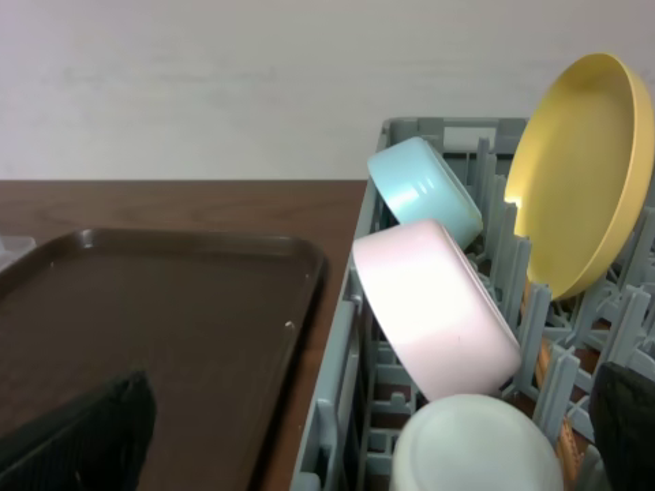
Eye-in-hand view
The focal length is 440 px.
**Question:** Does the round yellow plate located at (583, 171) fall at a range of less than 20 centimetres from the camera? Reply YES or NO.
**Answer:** NO.

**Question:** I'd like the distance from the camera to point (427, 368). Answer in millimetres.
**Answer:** 200

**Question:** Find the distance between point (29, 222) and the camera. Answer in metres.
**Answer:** 0.563

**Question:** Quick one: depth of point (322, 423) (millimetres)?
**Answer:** 165

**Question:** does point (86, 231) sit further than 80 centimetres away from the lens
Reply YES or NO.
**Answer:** NO.

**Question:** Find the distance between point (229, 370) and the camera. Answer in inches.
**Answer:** 12.9

